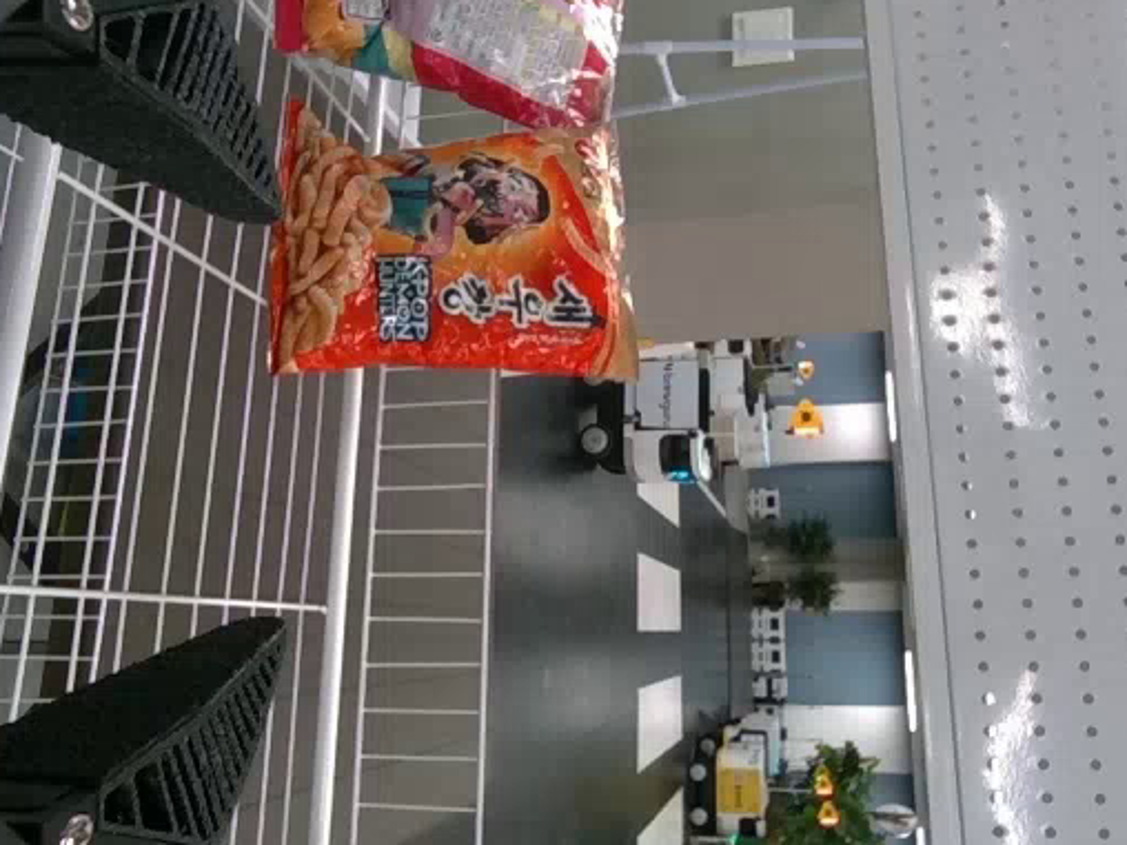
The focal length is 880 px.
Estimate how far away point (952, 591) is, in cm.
46.8
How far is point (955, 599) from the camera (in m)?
0.466
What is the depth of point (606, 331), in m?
0.534
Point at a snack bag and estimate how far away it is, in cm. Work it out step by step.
Pixel: (469, 253)
Endpoints: (274, 235), (622, 243)
Span in pixels = sqrt((622 - 274)^2 + (243 - 235)^2) = 348 px
True span ≈ 20.4 cm
Depth = focal length * true span / span in pixels = 880 * 20.4 / 348 = 51.6 cm
